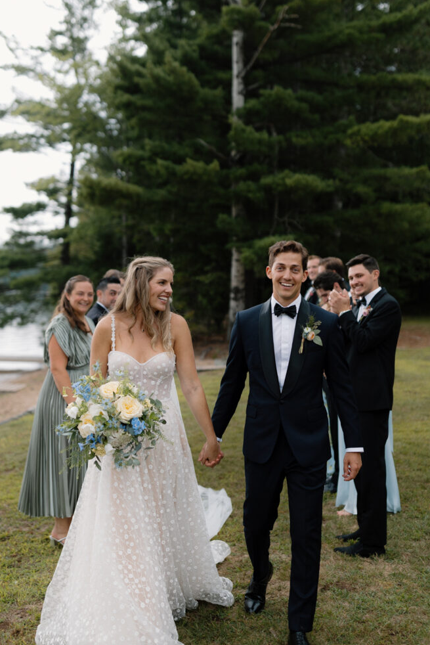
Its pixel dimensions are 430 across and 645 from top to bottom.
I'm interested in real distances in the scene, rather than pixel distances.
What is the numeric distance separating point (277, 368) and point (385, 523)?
1797 millimetres

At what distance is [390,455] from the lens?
4998 millimetres

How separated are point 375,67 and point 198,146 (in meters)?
8.54

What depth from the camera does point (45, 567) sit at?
4.34 meters

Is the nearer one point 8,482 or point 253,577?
point 253,577

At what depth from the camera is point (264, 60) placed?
17045mm

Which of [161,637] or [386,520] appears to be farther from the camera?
[386,520]

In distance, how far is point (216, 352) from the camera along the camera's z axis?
1815 centimetres

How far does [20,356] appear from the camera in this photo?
2270cm

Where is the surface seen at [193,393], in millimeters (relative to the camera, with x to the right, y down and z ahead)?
(-132, 444, 3551)

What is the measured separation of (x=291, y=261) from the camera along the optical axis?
10.7ft

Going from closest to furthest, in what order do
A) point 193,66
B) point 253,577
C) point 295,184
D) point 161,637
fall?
point 161,637
point 253,577
point 295,184
point 193,66

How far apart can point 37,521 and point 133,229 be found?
18.4m

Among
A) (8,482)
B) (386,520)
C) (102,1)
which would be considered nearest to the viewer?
(386,520)

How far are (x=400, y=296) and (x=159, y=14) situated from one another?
46.3 ft

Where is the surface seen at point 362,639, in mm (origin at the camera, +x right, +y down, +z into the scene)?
(857, 1837, 3268)

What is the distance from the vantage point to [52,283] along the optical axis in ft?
78.6

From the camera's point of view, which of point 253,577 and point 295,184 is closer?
point 253,577

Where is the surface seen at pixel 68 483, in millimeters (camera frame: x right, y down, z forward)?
(-1220, 1337, 4697)

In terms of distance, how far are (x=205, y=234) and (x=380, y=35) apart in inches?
296

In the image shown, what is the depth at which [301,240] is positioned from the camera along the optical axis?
15823 mm

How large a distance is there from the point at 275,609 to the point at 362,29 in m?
16.1

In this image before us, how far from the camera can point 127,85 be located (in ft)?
55.8
